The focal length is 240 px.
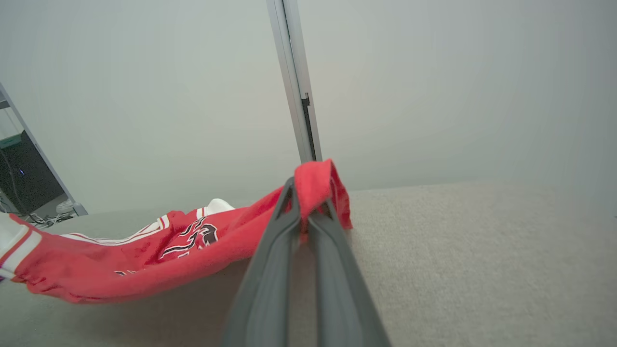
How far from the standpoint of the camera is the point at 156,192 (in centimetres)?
83.4

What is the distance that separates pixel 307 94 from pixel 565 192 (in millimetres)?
527

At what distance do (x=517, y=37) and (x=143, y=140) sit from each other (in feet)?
3.37

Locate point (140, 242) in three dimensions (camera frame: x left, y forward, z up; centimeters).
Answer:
(24.9, 34.4, -10.9)

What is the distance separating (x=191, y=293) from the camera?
0.26 m

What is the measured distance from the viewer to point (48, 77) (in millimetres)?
693

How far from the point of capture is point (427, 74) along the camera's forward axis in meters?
0.54

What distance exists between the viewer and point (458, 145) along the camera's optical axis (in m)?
0.60

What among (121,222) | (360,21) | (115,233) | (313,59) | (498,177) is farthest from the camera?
(498,177)

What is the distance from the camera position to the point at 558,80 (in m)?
0.50

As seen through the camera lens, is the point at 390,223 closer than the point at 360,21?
Yes

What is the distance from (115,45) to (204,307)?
2.451ft

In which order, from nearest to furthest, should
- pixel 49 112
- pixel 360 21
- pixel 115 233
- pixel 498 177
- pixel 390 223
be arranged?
pixel 390 223 < pixel 115 233 < pixel 360 21 < pixel 498 177 < pixel 49 112

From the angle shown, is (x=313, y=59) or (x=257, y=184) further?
(x=257, y=184)

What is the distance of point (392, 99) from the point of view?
579 millimetres

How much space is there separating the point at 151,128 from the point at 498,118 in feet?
3.16

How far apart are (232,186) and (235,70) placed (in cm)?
36.0

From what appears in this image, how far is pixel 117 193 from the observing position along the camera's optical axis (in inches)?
34.25

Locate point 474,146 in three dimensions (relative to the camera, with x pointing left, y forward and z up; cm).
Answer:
(-43.2, 59.5, 6.0)

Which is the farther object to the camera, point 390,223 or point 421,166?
point 421,166

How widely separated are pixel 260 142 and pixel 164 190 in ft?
1.38

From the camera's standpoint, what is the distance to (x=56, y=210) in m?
1.36

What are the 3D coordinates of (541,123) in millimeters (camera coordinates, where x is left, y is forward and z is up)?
(-566, 542, 113)
